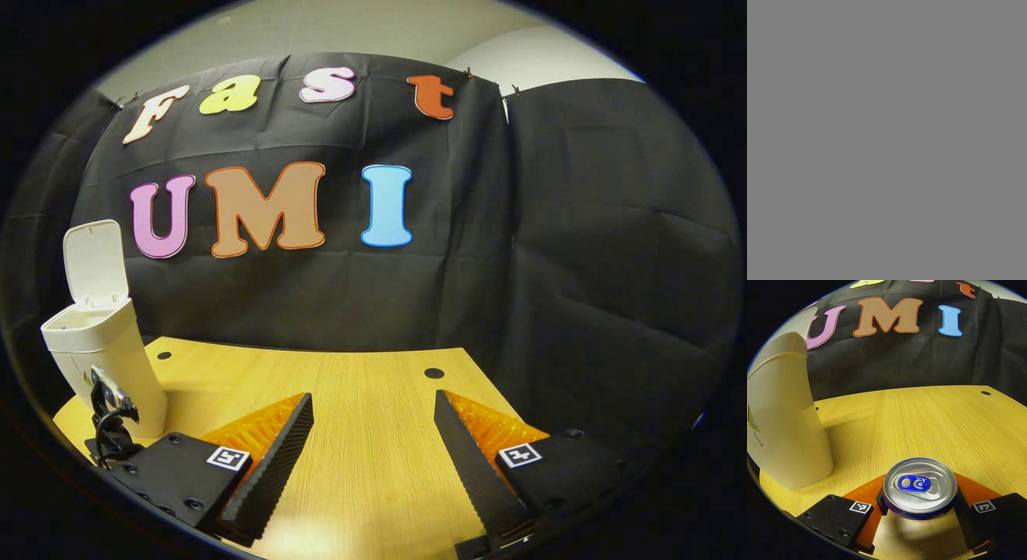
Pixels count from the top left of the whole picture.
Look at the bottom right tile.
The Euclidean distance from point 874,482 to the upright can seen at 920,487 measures five centimetres.
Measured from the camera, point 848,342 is forty-seven centimetres away.
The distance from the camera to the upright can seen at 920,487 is nine centimetres.
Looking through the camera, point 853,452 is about twenty-three centimetres away.
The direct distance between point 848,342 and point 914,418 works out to fifty-three centimetres.
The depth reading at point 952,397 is thirty-nine centimetres.
